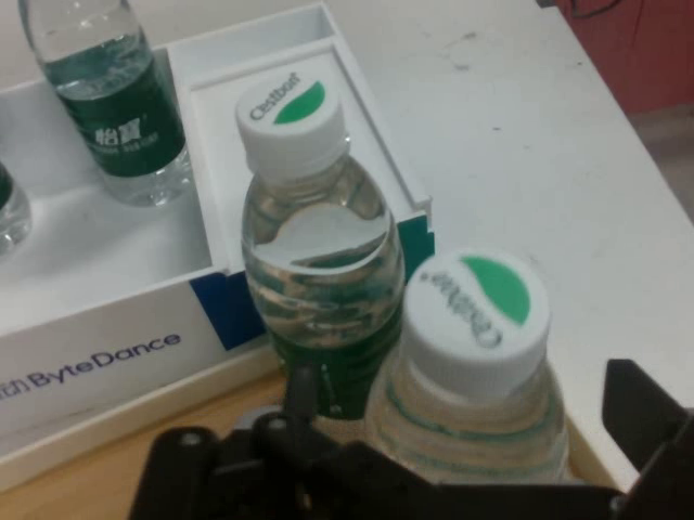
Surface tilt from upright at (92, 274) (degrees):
90
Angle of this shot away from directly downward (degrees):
39
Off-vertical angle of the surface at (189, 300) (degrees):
0
